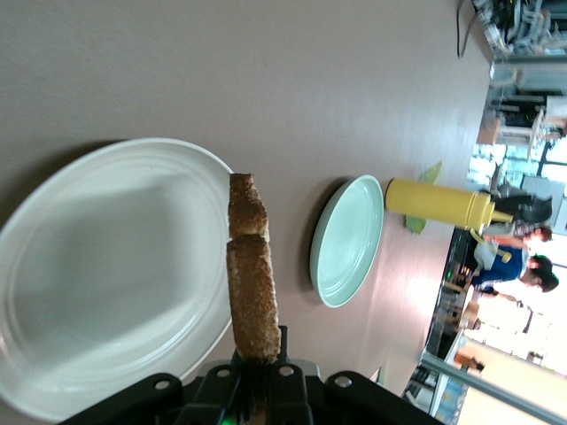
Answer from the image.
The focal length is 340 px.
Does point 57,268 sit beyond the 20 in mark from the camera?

No.

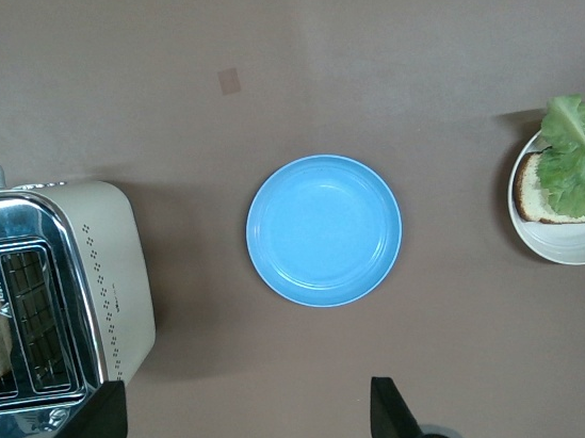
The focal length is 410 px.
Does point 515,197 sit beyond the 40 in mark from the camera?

No.

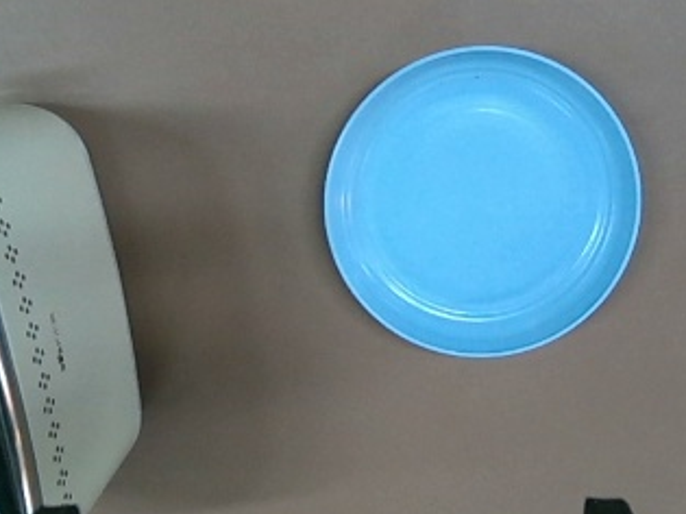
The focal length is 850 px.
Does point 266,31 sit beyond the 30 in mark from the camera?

No.

